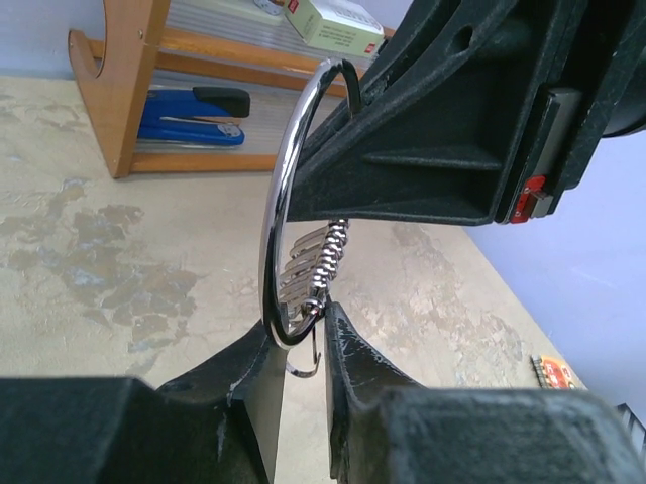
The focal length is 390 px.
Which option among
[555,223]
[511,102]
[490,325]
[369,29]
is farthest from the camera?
[555,223]

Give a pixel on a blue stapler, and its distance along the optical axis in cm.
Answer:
(192, 113), 42.9 cm

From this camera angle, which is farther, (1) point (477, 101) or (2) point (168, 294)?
(2) point (168, 294)

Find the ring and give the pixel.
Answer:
(275, 201)

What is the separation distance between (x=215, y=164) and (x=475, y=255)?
17.79 inches

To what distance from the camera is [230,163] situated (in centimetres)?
45.1

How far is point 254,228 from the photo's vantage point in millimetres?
441

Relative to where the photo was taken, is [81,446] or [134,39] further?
[134,39]

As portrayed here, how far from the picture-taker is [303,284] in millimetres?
143

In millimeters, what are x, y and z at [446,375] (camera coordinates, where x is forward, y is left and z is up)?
(466, -141, -155)

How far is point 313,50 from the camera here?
0.419m

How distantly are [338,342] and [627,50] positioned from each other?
0.113 metres

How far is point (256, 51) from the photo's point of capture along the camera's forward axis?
13.48 inches

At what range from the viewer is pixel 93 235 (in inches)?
13.37

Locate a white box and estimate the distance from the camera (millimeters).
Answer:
(334,25), 409 millimeters

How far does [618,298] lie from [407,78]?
641 millimetres

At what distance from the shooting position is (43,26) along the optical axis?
1.322 feet

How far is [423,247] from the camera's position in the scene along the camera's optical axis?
595 millimetres

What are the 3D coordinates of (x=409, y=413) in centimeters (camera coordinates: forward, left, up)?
(3.3, -0.7, -1.4)

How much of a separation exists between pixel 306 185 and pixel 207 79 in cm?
47.4
